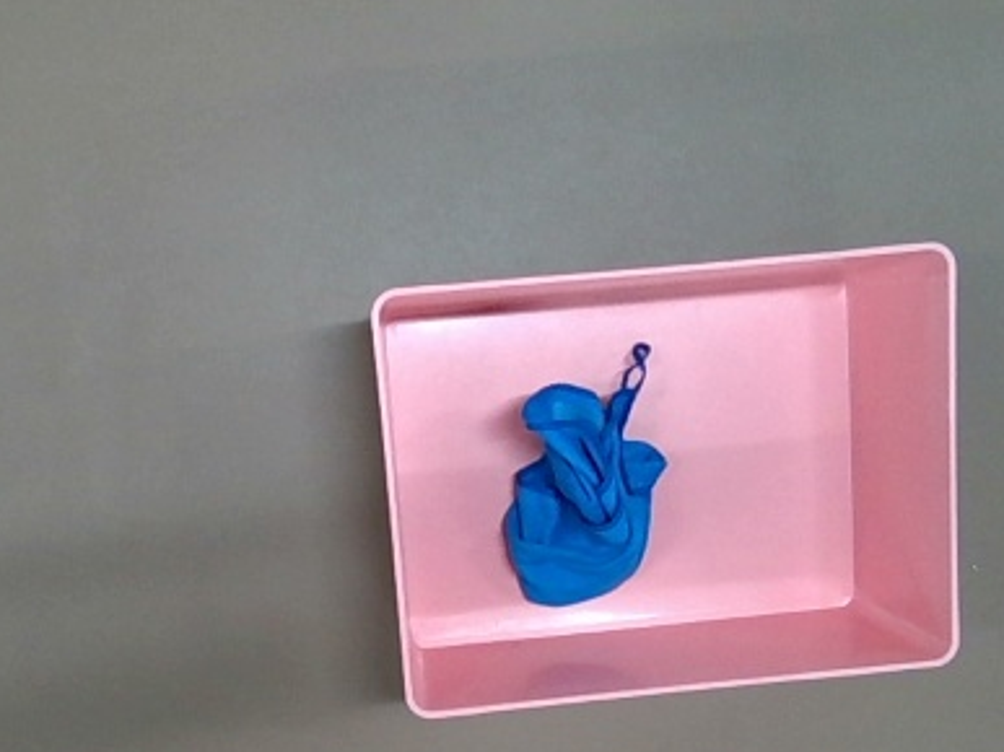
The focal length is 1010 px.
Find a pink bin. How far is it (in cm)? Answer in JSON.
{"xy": [797, 403], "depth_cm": 65.2}
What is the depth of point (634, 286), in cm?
63.6
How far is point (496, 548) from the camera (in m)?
0.663
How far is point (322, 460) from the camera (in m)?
0.650
